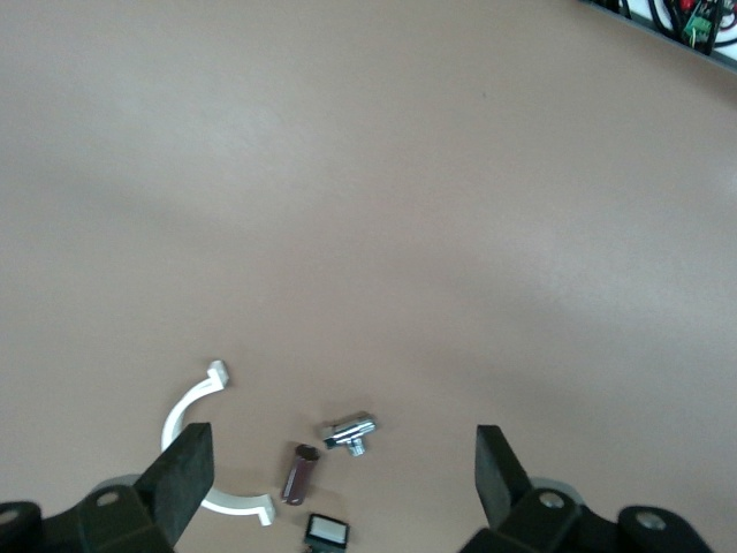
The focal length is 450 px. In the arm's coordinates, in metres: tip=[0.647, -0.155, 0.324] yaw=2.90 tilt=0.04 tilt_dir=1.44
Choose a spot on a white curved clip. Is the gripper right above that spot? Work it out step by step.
White curved clip: pixel (226, 504)
Where the gripper would land: (361, 299)
Error right in the image: about -0.161 m
Error up in the image: about -0.236 m
Image right, in the arm's axes = (cos(yaw), sin(yaw)) = (cos(2.90), sin(2.90)) = (-0.971, 0.239)
Image up, in the arm's axes = (-sin(yaw), cos(yaw)) = (-0.239, -0.971)
Move = error right * image right + error up * image up = -0.161 * (-0.971, 0.239) + (-0.236) * (-0.239, -0.971) = (0.213, 0.191) m
New position = tip + move = (0.647, -0.155) + (0.213, 0.191) = (0.860, 0.036) m
Length of the move = sqrt(0.213^2 + 0.191^2) = 0.286 m
Lined up (within 0.02 m)? 0.286 >= 0.02, so no
